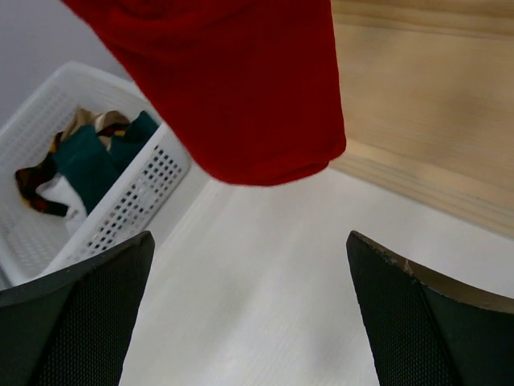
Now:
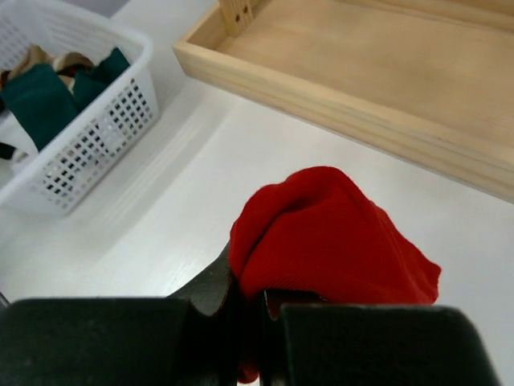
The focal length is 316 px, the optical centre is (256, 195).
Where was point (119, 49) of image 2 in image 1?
[146, 112]
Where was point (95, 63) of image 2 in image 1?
[131, 121]
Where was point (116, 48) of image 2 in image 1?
[143, 111]
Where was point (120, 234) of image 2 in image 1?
[157, 291]
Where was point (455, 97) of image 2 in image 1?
[504, 132]
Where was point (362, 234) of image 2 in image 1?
moved
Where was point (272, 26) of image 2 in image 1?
hidden
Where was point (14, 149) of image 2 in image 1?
[67, 207]
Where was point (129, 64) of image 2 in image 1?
[157, 124]
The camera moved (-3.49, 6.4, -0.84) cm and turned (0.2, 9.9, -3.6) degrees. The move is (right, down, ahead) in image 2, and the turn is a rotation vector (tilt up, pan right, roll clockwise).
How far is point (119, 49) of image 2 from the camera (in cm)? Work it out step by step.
Same point in image 1: (146, 112)
Lens distortion: small
Corrected for the turn = (146, 112) rotated by (-0.2, -9.9, 3.6) degrees = (86, 98)
Parallax in y = 98 - 49 = 49 px
Pixels from centre = 98 - 195 = -97 px
Depth = (focal length * move down - pixels from centre * move ahead) / parallax = (316 * 6.4 - (-97) * (-0.84)) / 49 = (2022.4 - 81.48) / 49 = 1940.92 / 49 = 39.6 cm
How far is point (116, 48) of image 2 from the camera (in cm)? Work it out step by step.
Same point in image 1: (143, 111)
Lens distortion: small
Corrected for the turn = (143, 111) rotated by (-0.2, -9.9, 3.6) degrees = (83, 96)
Parallax in y = 96 - 48 = 48 px
Pixels from centre = 96 - 195 = -99 px
Depth = (focal length * move down - pixels from centre * move ahead) / parallax = (316 * 6.4 - (-99) * (-0.84)) / 48 = (2022.4 - 83.16) / 48 = 1939.24 / 48 = 40.4 cm
